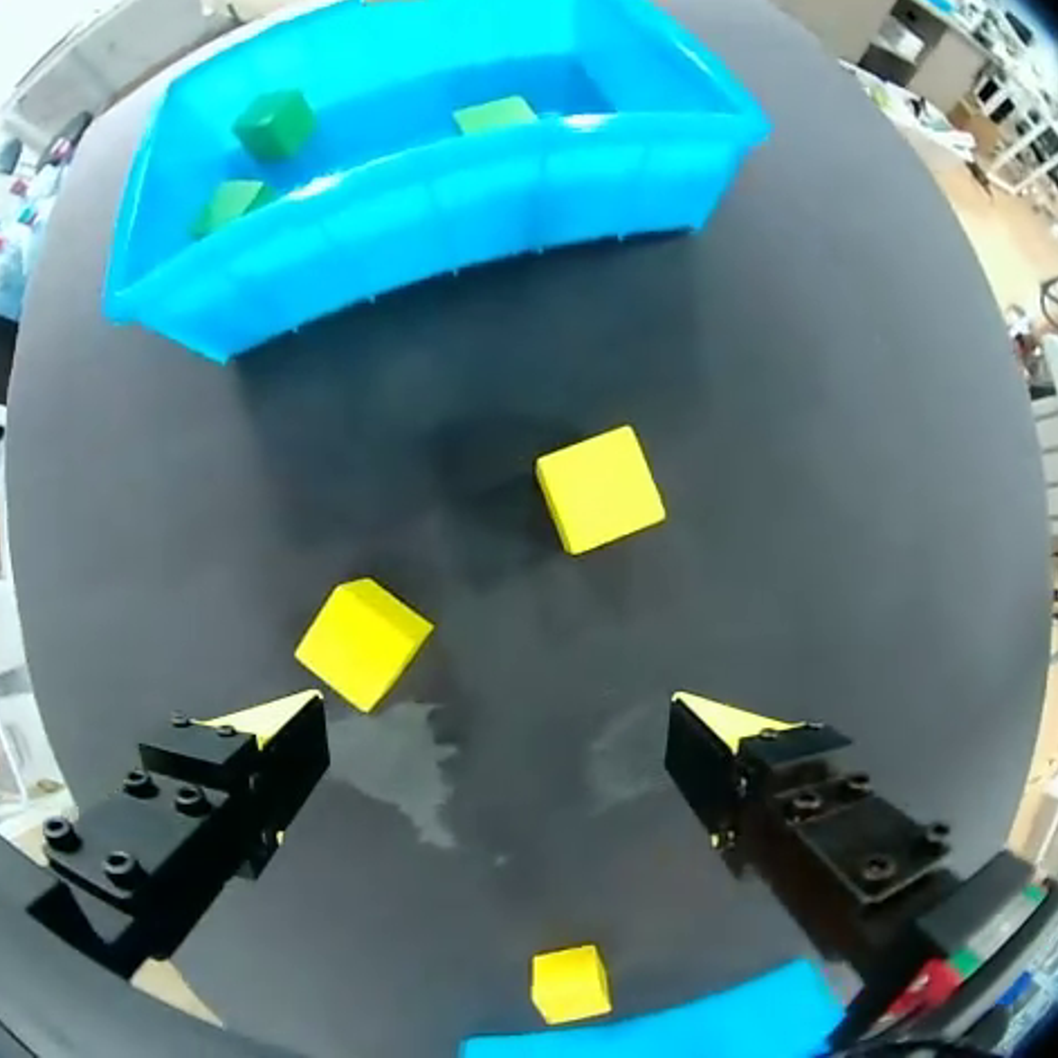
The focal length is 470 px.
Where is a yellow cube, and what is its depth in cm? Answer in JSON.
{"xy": [600, 495], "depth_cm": 13.5}
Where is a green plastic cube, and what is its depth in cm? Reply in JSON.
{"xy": [236, 198], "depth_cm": 14.1}
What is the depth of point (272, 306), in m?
0.147
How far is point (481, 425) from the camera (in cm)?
16.8
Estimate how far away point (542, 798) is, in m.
0.163
